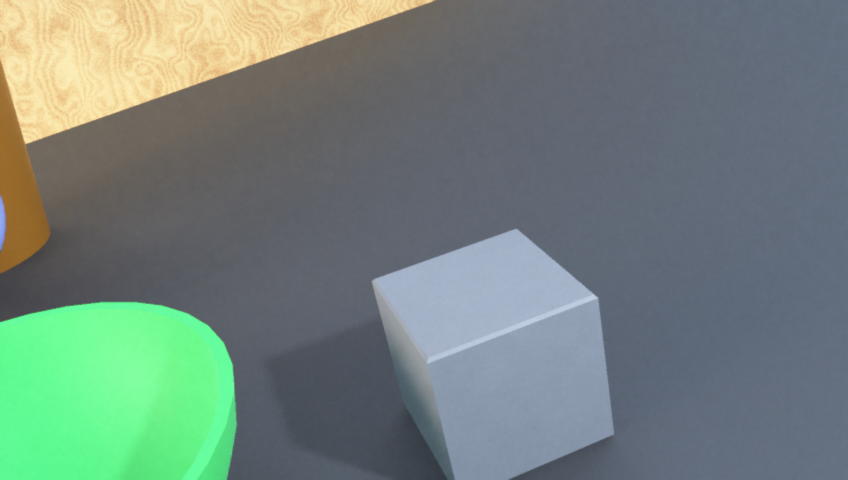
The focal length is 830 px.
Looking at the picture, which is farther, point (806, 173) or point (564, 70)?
point (564, 70)

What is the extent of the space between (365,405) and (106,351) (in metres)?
0.07

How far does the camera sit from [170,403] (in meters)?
0.20

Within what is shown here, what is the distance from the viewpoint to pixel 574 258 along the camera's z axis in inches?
10.47

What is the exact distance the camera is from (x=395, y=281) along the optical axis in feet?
0.64

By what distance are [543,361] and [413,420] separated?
4.9 cm

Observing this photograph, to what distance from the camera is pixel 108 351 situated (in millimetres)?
215

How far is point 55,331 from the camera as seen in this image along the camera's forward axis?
216 millimetres

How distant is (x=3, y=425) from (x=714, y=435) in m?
0.18

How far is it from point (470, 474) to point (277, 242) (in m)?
0.16

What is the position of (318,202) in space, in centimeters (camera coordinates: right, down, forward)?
(-4.4, -1.6, 34.6)

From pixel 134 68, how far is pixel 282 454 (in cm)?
47.2

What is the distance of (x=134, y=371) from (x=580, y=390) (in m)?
0.11

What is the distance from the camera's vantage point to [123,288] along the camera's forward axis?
31.1cm

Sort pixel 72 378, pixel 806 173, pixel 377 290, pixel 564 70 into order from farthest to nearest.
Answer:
1. pixel 564 70
2. pixel 806 173
3. pixel 72 378
4. pixel 377 290

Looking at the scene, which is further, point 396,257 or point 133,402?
point 396,257

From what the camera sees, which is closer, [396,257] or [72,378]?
[72,378]

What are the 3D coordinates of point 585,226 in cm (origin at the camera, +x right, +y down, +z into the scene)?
(5.5, -0.5, 28.3)

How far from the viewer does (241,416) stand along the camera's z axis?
22.7cm

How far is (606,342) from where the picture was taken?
8.83 inches

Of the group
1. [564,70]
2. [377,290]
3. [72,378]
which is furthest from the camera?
[564,70]

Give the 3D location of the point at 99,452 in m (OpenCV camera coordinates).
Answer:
(-0.083, 0.054, 0.212)

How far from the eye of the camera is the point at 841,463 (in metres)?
0.17
